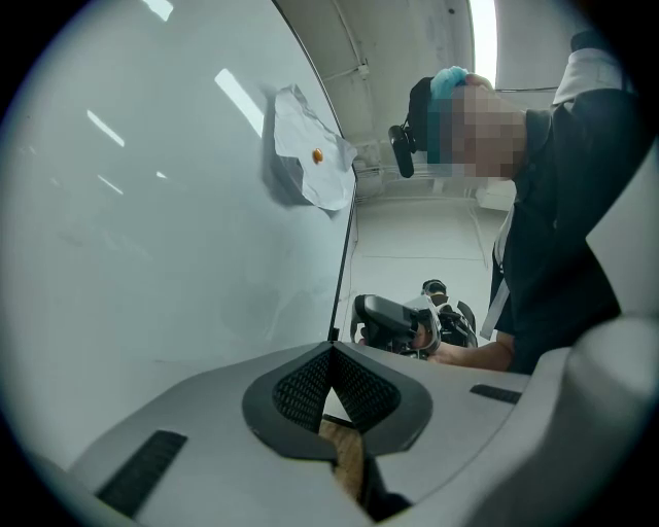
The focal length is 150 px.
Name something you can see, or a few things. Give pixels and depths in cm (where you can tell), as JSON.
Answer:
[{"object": "whiteboard", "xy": [155, 238]}, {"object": "crumpled white sheet", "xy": [306, 155], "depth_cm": 25.5}]

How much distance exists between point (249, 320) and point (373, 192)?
2.372 metres

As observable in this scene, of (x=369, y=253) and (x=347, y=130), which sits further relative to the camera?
(x=369, y=253)

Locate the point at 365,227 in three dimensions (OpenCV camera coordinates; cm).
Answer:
(52.6, -53.5, 220.9)

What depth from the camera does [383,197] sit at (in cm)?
218.0

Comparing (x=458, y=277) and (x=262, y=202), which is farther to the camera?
(x=458, y=277)

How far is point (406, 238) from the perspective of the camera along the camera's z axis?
1929mm

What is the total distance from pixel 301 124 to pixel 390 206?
2.260m

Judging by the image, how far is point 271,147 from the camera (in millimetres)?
179

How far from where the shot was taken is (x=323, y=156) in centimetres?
31.2

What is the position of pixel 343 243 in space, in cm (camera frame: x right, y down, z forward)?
(4.3, -6.3, 45.6)

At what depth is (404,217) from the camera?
80.03 inches

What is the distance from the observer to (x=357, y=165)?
5.671ft

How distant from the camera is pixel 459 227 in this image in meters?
1.699

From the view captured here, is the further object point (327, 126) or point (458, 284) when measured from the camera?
point (458, 284)

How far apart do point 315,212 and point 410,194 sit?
233.2 cm

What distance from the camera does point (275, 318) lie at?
214 millimetres

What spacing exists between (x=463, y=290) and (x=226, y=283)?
7.004ft
